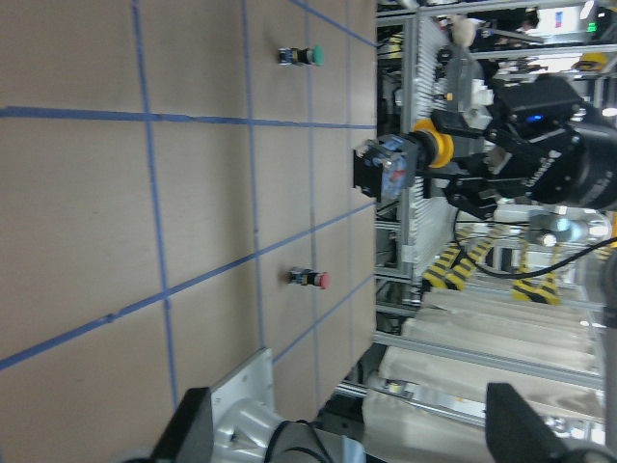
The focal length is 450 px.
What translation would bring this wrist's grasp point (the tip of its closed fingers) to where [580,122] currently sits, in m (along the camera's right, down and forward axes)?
(0.219, -0.152, 0.222)

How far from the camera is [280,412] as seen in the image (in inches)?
38.81

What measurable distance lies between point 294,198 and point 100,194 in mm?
483

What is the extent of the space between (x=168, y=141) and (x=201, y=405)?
53.4cm

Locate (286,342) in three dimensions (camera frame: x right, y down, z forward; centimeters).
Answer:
(-5.4, 24.2, 98.8)

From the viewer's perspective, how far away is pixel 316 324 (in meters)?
1.127

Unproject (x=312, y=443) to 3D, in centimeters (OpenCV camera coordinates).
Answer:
(0.3, 33.2, 70.7)

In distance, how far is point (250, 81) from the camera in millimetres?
769

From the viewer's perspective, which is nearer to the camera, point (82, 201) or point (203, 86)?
point (82, 201)

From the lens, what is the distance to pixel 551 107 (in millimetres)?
362

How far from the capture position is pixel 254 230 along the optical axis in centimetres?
82.3

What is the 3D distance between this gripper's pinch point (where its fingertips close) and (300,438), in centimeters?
62.0

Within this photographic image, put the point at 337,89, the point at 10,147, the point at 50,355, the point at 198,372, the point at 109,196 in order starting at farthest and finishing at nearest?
1. the point at 337,89
2. the point at 198,372
3. the point at 109,196
4. the point at 50,355
5. the point at 10,147

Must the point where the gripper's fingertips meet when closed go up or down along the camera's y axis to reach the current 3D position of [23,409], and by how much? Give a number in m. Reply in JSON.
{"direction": "down", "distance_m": 0.125}

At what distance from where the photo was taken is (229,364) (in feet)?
2.599

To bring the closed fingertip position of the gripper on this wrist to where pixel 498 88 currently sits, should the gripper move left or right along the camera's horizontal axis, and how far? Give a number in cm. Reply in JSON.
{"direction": "right", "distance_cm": 14.5}

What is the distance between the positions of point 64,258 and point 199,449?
42.9cm

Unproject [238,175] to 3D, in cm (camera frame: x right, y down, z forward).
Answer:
(-12.4, -9.9, 76.3)

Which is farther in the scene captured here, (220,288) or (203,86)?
(220,288)

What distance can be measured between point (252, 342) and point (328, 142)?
20.27 inches

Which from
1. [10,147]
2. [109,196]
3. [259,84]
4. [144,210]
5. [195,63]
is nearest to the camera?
[10,147]

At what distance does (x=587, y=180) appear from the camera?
385 millimetres

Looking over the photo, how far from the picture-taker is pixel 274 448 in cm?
70.4

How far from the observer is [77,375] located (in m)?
0.515

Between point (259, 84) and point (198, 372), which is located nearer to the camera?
point (198, 372)

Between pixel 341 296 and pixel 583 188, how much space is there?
91.8 cm

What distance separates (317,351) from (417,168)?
820 millimetres
